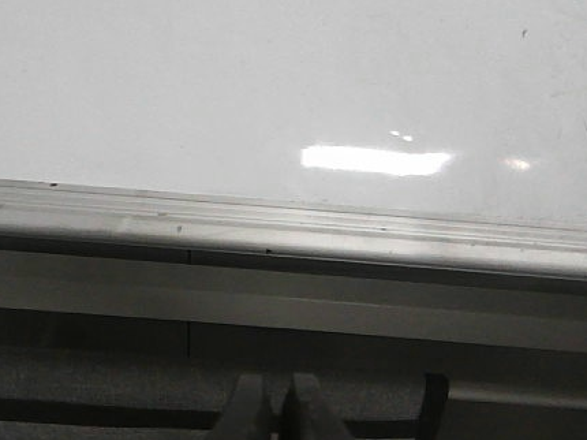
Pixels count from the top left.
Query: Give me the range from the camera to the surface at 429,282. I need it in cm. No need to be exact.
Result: I'd estimate 27 cm.
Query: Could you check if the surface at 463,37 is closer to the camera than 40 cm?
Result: yes
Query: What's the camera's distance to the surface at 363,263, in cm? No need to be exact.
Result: 26 cm from the camera.
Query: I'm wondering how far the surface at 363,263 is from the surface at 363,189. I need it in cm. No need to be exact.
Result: Around 3 cm, point to point.
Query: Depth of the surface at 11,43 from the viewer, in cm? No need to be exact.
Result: 25 cm, roughly.
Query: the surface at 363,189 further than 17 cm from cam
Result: yes
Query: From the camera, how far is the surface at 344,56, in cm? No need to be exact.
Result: Estimated at 26 cm.
